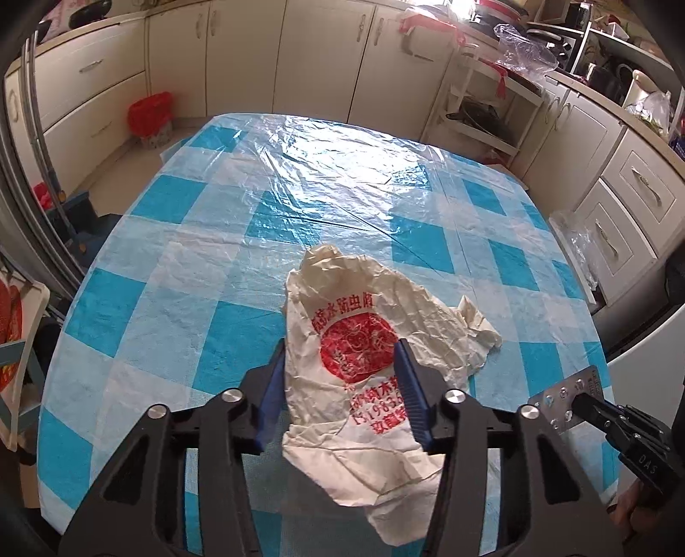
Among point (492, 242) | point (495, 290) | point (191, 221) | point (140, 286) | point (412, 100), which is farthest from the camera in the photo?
point (412, 100)

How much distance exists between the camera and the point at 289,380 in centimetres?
10.7

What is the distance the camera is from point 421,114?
103.2cm

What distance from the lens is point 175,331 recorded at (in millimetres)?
131

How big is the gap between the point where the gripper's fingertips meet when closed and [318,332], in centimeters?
1.3

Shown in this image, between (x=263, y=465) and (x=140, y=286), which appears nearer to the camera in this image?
(x=263, y=465)

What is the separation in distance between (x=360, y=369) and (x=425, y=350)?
40 mm

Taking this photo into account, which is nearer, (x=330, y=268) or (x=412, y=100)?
(x=330, y=268)

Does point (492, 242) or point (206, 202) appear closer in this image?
point (206, 202)

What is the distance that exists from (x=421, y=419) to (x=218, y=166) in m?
0.26

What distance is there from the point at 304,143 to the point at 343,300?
22.5 cm

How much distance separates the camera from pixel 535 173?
0.79 m

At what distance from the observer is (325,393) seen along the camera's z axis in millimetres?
113

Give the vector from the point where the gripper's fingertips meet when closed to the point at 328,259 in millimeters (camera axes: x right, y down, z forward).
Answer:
(-6, -45, 8)

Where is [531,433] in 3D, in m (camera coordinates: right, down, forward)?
(0.056, 0.045, 0.052)

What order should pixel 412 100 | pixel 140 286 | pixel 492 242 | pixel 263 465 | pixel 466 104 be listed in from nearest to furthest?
1. pixel 263 465
2. pixel 140 286
3. pixel 492 242
4. pixel 466 104
5. pixel 412 100

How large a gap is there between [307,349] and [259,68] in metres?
1.31

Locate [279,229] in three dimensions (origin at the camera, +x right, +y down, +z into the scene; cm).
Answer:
(-4.6, -3.7, 19.3)

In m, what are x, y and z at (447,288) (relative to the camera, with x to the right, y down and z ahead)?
(0.082, 0.007, 0.191)

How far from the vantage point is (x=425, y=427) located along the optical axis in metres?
0.07

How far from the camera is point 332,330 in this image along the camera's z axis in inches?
5.21

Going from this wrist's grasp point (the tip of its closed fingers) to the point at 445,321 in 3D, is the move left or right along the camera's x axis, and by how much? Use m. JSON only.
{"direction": "right", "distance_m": 0.062}

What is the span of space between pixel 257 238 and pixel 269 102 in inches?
47.90

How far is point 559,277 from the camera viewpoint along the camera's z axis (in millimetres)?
235

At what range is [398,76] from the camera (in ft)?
2.93

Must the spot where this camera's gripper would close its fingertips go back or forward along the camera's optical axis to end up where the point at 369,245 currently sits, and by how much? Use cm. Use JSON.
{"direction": "forward", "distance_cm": 7.0}

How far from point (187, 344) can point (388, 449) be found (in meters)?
0.12
